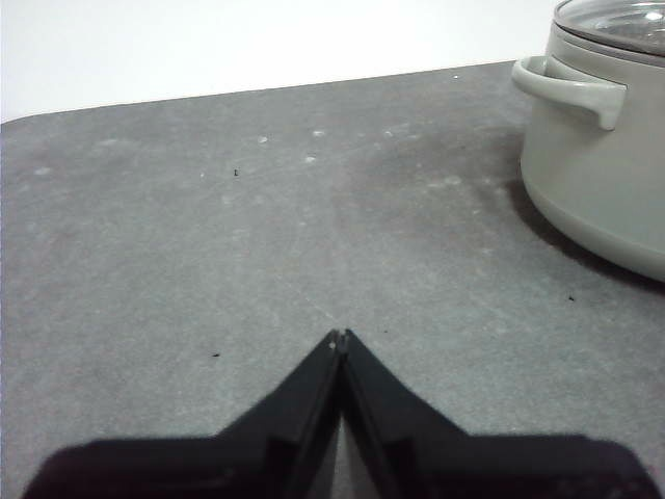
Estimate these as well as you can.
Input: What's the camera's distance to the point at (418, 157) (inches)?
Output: Approx. 18.8 in
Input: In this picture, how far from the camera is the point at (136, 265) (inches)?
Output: Approx. 13.9 in
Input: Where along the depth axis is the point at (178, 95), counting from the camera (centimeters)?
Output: Approx. 70.6 cm
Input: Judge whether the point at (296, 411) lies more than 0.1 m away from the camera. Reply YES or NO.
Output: NO
